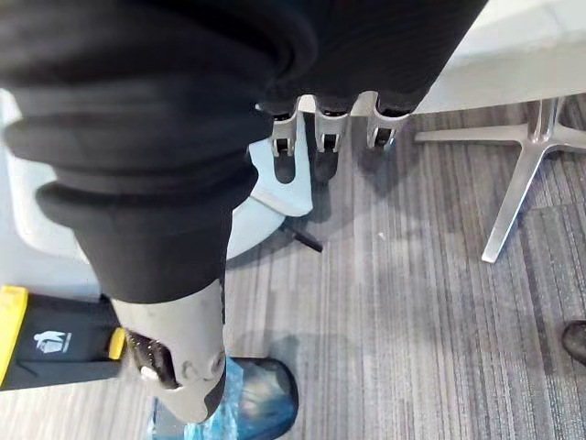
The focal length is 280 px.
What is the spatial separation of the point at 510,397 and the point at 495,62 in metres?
0.541

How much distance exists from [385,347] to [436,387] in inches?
4.31

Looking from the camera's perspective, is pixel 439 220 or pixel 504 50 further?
pixel 439 220

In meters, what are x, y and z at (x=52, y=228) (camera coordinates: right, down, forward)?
(-0.632, -0.001, 0.738)

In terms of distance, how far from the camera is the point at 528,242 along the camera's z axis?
0.509 m

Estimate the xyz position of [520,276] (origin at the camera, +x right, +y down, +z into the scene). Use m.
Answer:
(0.428, 0.087, 0.505)

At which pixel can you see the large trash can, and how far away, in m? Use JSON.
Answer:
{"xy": [54, 345], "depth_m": 1.007}

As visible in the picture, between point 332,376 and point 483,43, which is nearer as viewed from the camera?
point 483,43

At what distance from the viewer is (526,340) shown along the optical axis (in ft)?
1.555

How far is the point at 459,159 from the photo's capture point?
0.620 m

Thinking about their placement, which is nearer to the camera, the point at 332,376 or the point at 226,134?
the point at 226,134

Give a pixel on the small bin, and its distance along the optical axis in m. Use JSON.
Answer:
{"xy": [265, 393], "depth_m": 0.614}

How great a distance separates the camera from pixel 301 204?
2.359 feet

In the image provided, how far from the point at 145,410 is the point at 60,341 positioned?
0.444 metres

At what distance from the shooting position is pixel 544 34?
0.527 feet

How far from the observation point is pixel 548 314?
46.9 centimetres

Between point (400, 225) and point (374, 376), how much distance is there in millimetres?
336

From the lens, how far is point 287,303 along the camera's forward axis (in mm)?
748

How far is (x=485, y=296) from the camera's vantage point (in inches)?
20.66
